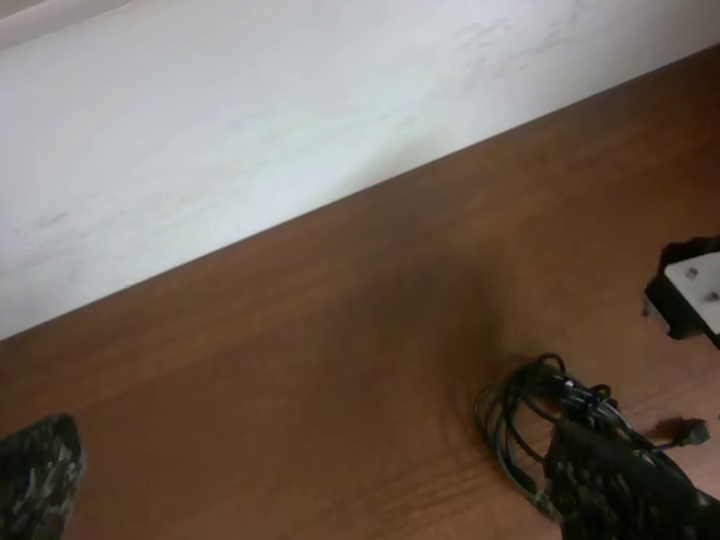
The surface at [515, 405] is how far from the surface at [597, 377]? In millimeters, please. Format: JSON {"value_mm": 100}
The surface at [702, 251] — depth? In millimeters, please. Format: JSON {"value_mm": 381}
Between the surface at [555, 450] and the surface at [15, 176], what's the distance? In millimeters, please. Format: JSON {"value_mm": 553}
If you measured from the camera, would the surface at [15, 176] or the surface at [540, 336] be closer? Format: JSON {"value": "surface at [15, 176]"}
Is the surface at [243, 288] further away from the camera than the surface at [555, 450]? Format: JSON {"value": true}
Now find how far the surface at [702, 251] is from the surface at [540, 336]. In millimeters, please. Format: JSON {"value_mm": 237}
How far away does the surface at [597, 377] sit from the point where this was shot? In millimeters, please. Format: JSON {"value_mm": 567}
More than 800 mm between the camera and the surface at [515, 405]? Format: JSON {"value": false}
